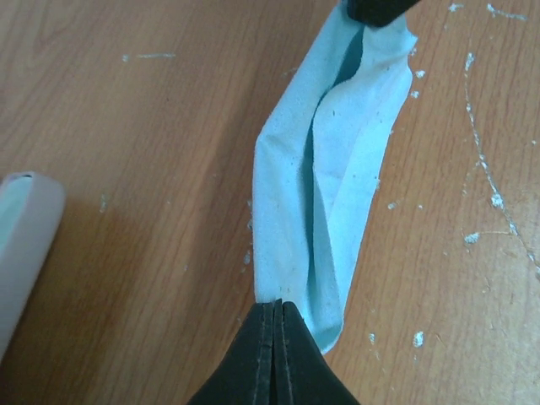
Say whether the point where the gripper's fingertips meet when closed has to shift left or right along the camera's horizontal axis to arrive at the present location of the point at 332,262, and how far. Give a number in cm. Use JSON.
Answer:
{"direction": "right", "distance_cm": 2.4}

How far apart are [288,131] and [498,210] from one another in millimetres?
101

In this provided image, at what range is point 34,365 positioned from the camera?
0.495 ft

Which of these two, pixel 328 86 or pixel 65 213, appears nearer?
pixel 328 86

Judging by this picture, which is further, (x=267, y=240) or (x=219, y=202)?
(x=219, y=202)

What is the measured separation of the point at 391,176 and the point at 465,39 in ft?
0.282

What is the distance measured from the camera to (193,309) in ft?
0.486

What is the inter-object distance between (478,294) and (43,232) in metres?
0.174

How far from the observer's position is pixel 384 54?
0.126m

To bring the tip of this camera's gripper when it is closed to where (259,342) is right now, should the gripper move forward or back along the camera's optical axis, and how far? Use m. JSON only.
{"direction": "back", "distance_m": 0.025}

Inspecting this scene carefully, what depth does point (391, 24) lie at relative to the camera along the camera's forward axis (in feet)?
0.395

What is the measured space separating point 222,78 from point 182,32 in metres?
0.044

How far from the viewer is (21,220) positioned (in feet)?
0.388

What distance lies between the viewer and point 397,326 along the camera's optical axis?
0.442 ft

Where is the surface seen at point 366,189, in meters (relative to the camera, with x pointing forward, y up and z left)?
(0.149, 0.006, -0.045)

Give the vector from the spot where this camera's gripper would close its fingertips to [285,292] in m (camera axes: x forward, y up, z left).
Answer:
(0.012, 0.006, -0.005)

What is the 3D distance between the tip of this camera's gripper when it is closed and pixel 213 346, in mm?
60

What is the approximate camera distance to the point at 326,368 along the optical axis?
6.0 cm

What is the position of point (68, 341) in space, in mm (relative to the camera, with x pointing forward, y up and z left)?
(152, -64, 92)

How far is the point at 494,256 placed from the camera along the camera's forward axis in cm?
13.7

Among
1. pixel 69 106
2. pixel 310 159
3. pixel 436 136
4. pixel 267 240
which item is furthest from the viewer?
pixel 69 106

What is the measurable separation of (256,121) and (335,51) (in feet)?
0.210

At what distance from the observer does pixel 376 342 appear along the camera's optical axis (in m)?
0.134

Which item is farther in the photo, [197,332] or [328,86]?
[197,332]

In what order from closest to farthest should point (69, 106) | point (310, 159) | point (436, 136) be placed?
point (310, 159) → point (436, 136) → point (69, 106)

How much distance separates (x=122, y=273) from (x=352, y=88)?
132mm

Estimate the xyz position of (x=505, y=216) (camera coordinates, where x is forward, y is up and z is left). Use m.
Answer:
(0.141, -0.006, -0.103)
